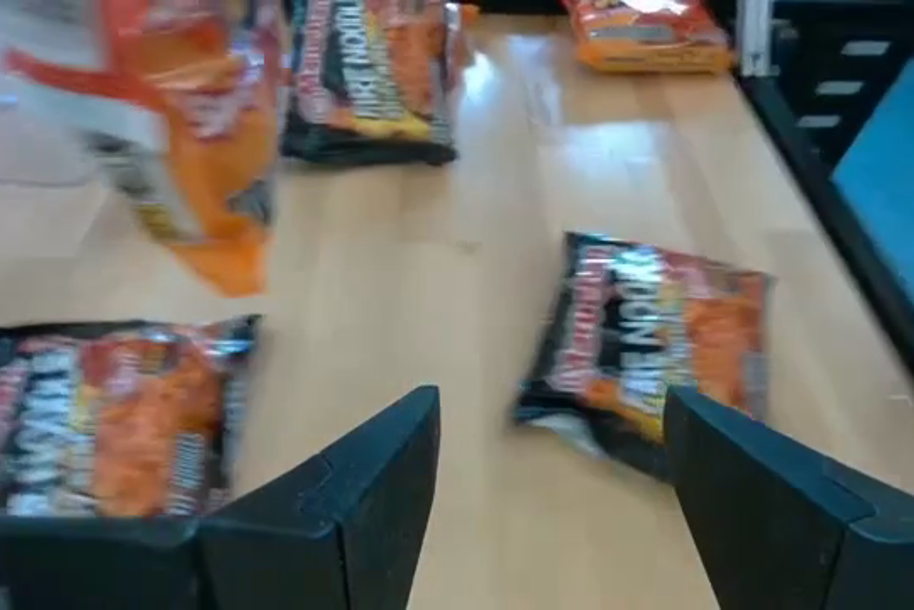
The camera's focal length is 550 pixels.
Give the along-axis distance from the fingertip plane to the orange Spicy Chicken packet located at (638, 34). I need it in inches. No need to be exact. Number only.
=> 16
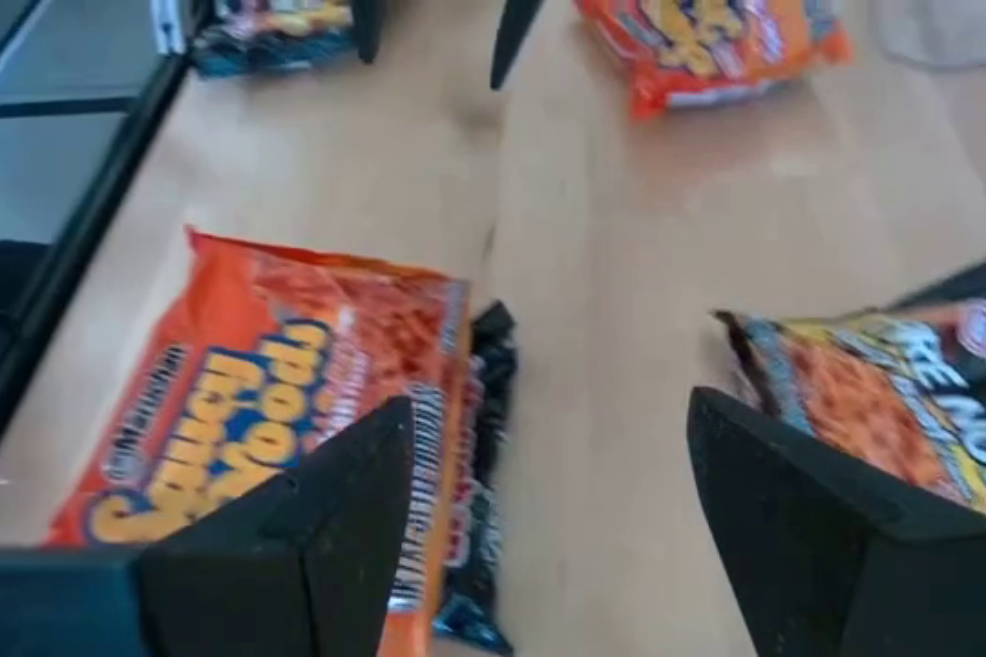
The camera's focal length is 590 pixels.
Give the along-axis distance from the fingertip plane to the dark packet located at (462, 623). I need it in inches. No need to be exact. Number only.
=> 2
